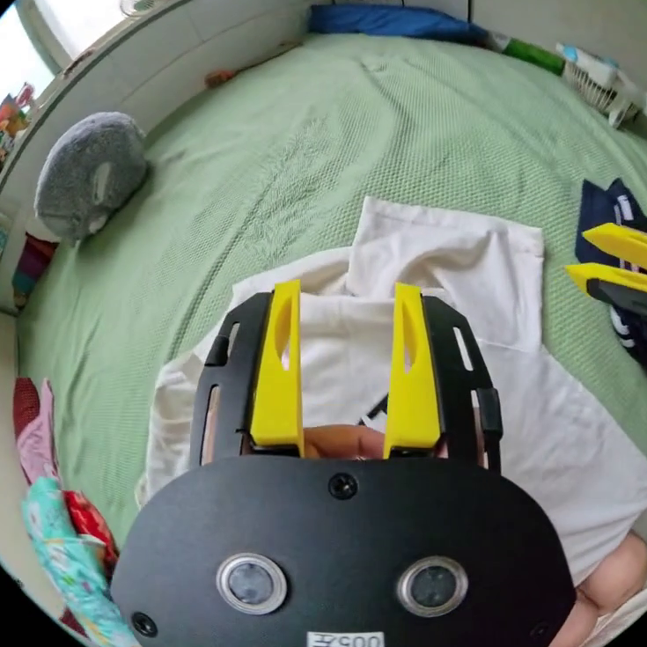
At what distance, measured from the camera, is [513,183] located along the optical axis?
22.4cm

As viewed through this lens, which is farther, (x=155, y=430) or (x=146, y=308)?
(x=146, y=308)

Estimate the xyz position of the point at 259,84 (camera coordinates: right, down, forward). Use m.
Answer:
(-0.216, -0.696, 0.503)

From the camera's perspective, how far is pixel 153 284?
0.37m

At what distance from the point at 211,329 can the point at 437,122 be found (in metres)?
0.46

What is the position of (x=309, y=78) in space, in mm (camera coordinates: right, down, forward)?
(-55, -618, 433)

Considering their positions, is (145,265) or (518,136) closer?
(518,136)

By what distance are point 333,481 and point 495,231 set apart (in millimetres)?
280

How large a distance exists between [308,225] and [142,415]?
14.58 inches

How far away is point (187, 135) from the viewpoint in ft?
1.72

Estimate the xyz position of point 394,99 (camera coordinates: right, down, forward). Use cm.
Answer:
(12.5, -41.9, 32.7)

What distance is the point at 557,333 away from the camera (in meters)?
0.18

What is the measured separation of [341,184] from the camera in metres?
0.30

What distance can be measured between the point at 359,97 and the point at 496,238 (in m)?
0.40

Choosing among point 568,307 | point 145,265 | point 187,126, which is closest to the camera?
point 568,307

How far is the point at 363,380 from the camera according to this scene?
23.0 cm

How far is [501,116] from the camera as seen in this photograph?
0.25 metres

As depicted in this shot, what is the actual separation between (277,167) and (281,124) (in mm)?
147

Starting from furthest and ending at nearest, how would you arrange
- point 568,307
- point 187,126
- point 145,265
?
point 187,126 → point 145,265 → point 568,307

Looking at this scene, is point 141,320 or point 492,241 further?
point 141,320

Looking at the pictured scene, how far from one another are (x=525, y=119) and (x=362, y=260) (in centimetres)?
43.1

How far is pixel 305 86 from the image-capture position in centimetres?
42.5

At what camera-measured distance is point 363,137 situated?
31.9cm
